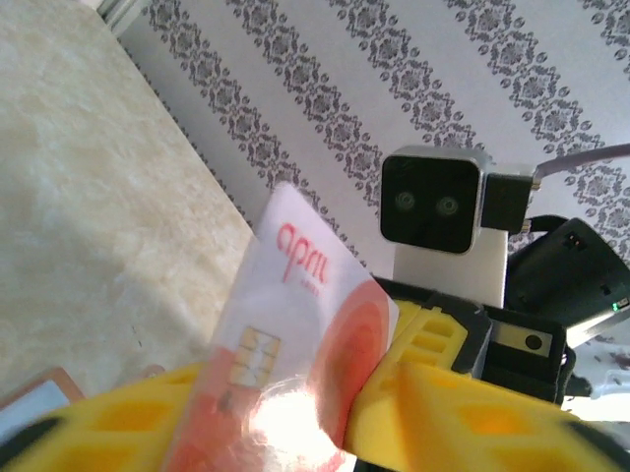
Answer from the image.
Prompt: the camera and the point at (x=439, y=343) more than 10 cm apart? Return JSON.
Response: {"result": true}

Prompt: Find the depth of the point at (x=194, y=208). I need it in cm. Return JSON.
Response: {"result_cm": 54.1}

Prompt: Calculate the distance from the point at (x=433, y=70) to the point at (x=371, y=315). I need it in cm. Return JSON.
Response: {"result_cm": 59.5}

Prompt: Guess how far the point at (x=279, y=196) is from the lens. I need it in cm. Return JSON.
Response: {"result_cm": 6.1}

